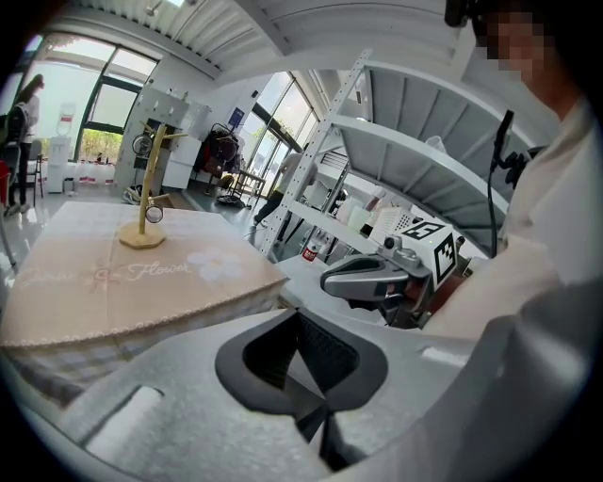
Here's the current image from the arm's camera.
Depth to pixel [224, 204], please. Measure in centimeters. 266.5
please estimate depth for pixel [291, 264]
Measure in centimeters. 88.6
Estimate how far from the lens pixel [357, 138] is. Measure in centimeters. 57.2
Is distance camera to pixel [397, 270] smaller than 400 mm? Yes
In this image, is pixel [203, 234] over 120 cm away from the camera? No
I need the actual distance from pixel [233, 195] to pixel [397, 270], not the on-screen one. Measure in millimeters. 3617
